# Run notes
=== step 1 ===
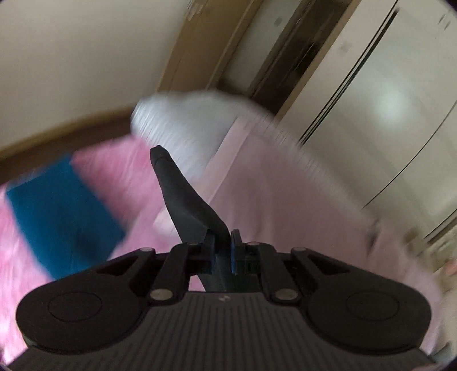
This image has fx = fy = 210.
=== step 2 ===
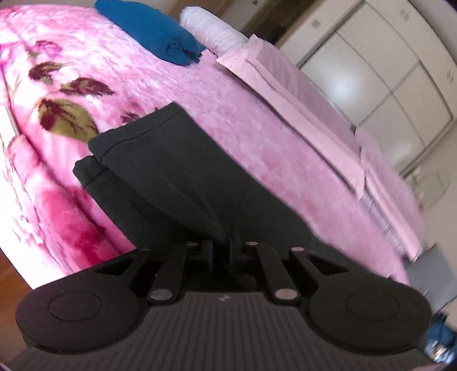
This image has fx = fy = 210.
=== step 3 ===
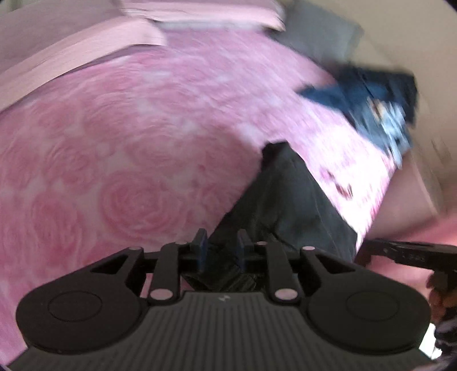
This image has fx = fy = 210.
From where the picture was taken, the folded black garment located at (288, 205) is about thirty-one centimetres away.
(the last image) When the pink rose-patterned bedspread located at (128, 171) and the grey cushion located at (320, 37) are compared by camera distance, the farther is the grey cushion.
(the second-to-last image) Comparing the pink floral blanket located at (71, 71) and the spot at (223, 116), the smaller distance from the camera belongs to the pink floral blanket located at (71, 71).
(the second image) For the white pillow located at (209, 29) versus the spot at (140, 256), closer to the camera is the spot at (140, 256).
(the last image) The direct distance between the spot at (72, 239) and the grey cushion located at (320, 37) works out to one hundred fifteen centimetres.
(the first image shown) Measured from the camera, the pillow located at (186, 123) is sixty-four centimetres away.
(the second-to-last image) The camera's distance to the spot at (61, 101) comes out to fourteen centimetres.
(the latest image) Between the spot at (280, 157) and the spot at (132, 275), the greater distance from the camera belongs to the spot at (280, 157).
